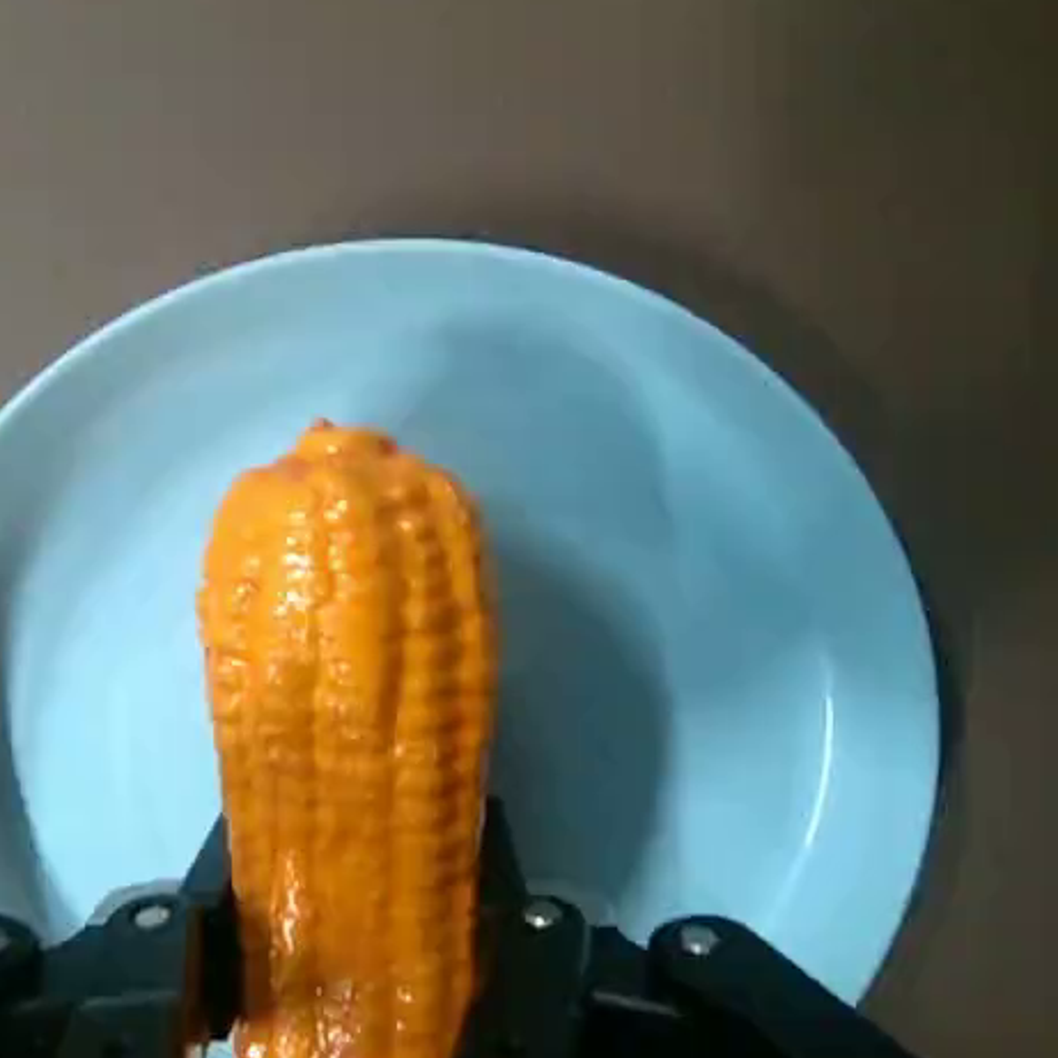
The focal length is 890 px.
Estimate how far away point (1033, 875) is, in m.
0.184
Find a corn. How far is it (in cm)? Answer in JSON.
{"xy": [347, 620], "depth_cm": 10.3}
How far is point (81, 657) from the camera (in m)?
0.162
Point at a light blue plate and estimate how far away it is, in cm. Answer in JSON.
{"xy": [719, 730], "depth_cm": 17.0}
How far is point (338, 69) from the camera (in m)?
0.147
